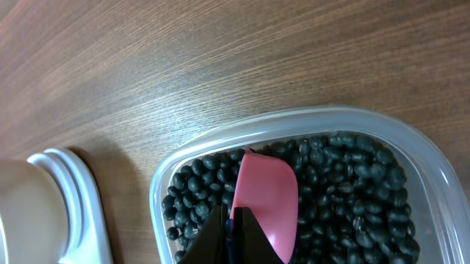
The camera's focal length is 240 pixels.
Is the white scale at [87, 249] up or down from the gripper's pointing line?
Down.
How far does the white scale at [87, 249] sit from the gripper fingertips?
Roughly 12 in.
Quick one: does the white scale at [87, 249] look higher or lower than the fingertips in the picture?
Lower.
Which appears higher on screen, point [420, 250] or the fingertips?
The fingertips.
